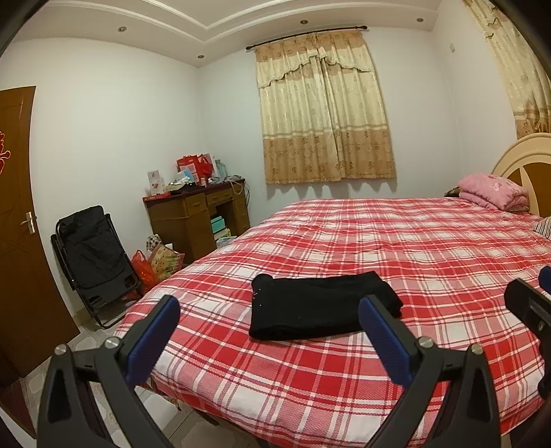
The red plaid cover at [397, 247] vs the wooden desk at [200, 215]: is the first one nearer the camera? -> Yes
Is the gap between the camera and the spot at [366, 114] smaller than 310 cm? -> Yes
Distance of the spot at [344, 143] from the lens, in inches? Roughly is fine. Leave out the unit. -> 88
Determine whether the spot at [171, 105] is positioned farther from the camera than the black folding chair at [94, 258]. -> Yes
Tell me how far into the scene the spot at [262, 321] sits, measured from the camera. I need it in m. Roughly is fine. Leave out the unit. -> 0.33
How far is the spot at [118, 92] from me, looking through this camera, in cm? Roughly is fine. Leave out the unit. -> 151
